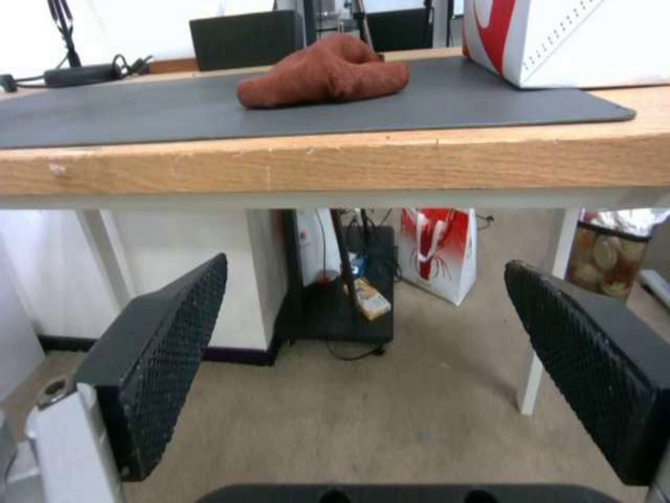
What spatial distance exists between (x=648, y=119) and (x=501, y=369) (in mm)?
1049

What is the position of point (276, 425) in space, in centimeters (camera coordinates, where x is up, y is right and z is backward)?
(-38.5, -18.8, -102.8)

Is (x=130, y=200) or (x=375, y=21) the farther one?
(x=375, y=21)

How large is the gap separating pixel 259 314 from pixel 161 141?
931mm

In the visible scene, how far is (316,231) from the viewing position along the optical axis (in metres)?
1.251

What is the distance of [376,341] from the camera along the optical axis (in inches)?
45.05

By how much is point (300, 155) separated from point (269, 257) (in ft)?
3.249

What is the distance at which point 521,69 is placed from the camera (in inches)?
10.70

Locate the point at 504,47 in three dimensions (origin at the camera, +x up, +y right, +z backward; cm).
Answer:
(13.9, 14.8, -29.8)

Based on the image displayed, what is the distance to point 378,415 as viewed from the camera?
3.380 ft

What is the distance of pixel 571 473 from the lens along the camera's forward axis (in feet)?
2.850

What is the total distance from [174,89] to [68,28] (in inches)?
18.80

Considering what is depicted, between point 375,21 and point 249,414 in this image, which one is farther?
point 375,21

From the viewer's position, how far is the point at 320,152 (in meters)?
0.204

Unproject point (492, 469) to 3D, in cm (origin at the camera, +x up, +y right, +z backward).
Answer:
(-42.1, 40.7, -89.2)

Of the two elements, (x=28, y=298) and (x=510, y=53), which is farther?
(x=28, y=298)

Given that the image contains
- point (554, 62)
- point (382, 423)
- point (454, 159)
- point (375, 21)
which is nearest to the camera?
point (454, 159)

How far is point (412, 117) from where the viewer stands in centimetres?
23.5

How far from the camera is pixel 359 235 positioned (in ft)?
5.414

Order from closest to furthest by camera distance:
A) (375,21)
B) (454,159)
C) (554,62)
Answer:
(454,159) → (554,62) → (375,21)

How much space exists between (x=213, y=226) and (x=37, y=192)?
802mm

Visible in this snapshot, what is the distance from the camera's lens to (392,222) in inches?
70.53

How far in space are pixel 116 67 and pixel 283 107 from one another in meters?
0.688
